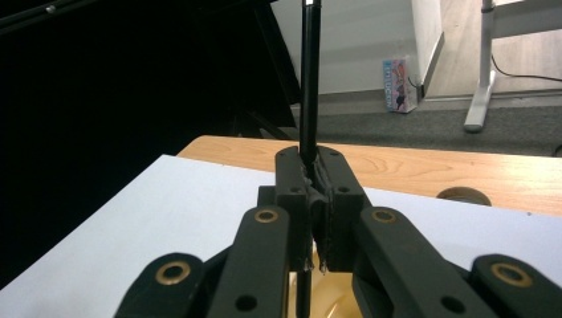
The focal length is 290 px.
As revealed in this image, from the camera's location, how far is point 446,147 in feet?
3.916

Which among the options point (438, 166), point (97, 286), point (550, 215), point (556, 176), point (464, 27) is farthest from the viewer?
point (464, 27)

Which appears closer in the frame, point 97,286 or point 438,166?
point 438,166

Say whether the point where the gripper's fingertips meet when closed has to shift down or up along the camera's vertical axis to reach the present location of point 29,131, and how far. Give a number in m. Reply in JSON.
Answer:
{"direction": "up", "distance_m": 0.081}

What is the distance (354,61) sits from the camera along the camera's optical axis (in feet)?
5.296

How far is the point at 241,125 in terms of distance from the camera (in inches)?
60.59

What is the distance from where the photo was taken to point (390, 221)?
71 millimetres

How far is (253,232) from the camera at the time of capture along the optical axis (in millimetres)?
67

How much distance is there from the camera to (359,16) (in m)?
1.439

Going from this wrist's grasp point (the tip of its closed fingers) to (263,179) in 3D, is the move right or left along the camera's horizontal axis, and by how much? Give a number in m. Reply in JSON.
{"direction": "left", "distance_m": 0.034}

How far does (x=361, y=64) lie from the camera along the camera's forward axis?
63.08 inches

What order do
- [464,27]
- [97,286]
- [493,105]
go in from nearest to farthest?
[97,286], [493,105], [464,27]

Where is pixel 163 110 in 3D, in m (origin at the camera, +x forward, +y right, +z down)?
(1.144, -0.465, -0.191)

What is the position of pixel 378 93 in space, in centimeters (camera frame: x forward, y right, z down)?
(164.9, 56.1, -37.4)

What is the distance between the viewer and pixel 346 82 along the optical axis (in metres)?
1.734

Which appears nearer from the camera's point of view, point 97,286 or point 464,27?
point 97,286

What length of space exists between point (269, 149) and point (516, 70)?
1505mm

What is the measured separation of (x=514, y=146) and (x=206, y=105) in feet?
4.166

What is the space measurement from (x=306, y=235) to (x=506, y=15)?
4.987ft

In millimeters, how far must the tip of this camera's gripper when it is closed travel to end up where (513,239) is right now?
222

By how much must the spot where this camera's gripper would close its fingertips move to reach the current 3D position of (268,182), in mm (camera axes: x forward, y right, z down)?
(298, -26, 27)

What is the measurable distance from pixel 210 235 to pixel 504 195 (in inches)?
12.88

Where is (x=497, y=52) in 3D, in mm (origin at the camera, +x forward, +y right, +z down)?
(1568, 1192, -584)

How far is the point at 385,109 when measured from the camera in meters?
1.572

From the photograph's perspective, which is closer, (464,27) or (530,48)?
(530,48)

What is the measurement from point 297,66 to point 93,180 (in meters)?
1.308

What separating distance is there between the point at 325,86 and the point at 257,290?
187.8cm
